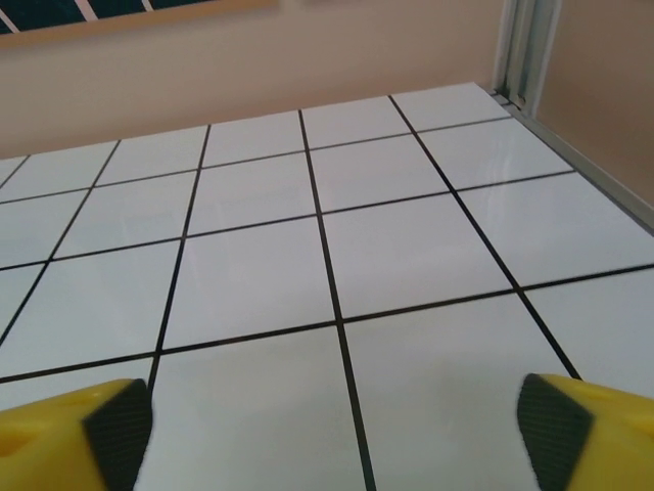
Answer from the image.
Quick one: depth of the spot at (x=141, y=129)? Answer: Roughly 45.4 centimeters.
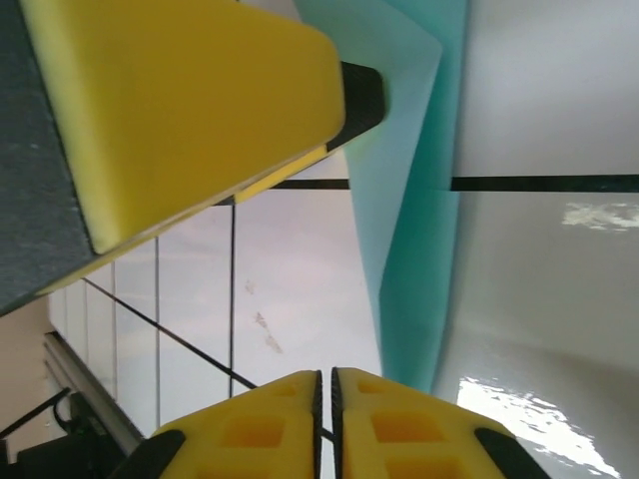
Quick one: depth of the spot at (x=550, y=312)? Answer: Roughly 9.8 centimeters.
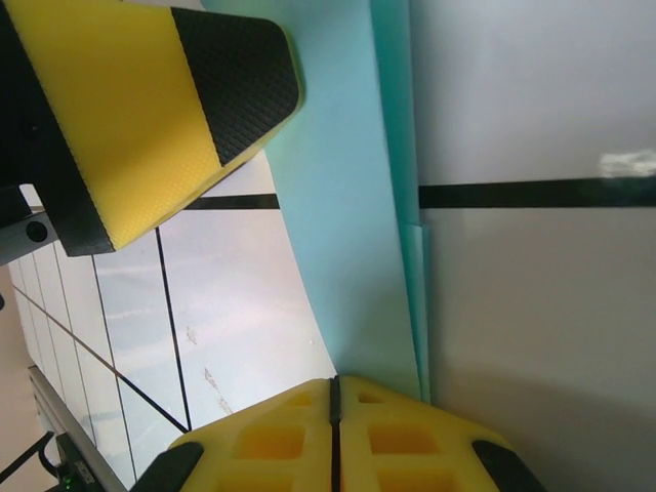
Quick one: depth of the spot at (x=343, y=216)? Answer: Roughly 7.9 centimeters.
